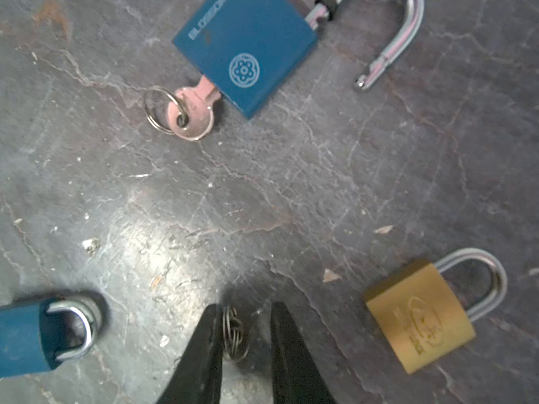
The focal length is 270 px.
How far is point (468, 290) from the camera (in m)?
0.092
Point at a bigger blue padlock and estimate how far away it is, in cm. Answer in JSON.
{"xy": [247, 38], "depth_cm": 8.9}
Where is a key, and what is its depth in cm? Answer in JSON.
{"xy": [199, 98], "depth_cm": 9.6}
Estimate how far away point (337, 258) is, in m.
0.097
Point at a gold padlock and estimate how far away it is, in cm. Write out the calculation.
Pixel: (423, 318)
Endpoints: (384, 335), (501, 265)
Apparent size = √((501 − 384)² + (335 − 265)²) = 136 px
Physical size ≈ 4.3 cm
Distance from the camera = focal length × physical size ÷ apparent size = 270 × 4.3 ÷ 136 = 8.5 cm
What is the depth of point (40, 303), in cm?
10.3
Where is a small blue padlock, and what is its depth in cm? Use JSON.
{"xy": [25, 328], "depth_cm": 10.1}
